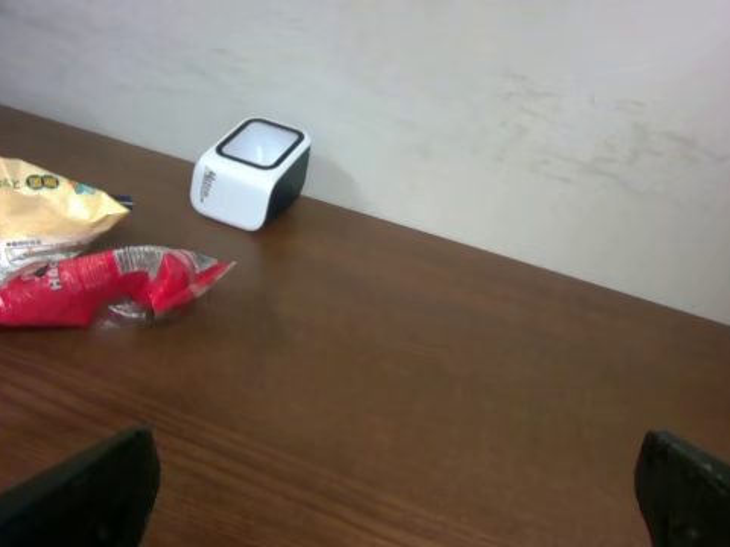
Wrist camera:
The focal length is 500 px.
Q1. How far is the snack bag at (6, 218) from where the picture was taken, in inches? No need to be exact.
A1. 14 inches

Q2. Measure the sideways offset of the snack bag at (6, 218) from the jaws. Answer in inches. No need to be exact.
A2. 11 inches left

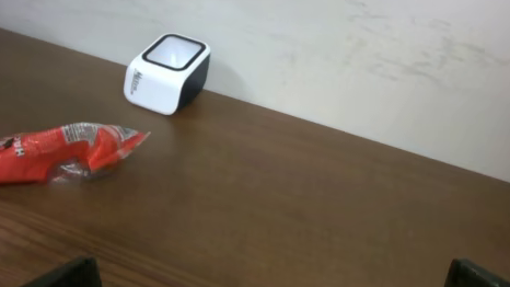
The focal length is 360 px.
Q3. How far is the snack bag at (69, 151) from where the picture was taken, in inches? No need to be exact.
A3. 13 inches

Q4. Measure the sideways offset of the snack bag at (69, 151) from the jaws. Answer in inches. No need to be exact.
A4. 8 inches left

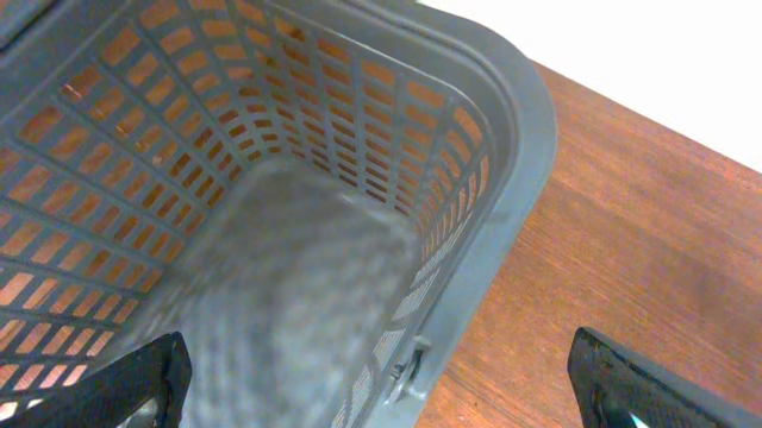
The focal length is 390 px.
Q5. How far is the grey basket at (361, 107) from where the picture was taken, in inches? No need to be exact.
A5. 12 inches

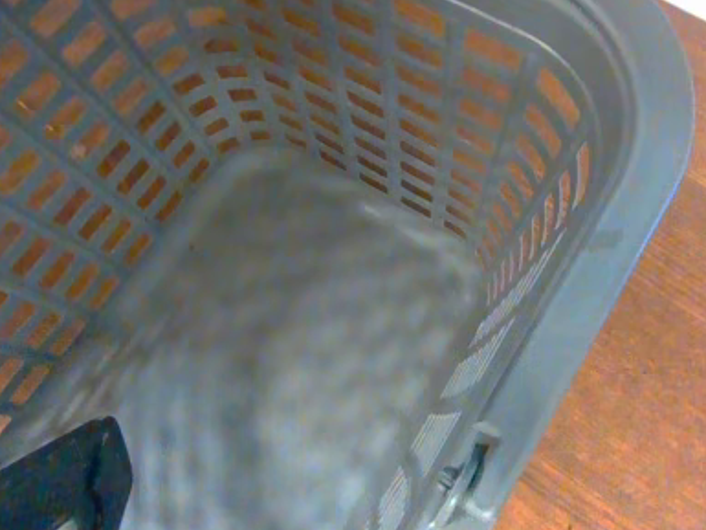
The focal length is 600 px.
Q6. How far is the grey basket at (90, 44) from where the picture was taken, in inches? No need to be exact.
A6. 13 inches

